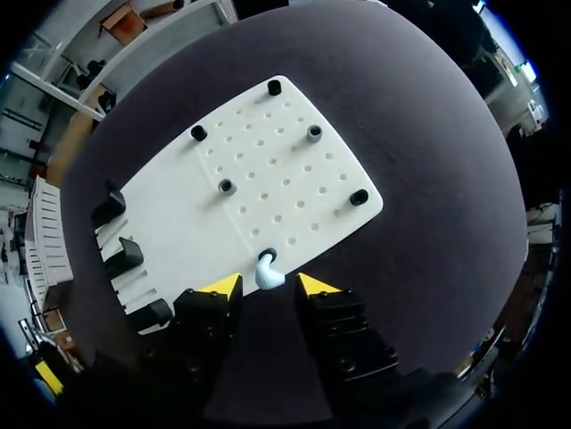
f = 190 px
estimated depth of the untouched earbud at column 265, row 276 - 10.5 centimeters.
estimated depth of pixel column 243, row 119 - 15.5 centimeters.
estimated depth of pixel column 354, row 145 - 14.8 centimeters.
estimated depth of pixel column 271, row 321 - 14.1 centimeters.
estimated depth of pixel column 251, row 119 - 15.4 centimeters.
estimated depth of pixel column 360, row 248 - 13.9 centimeters.
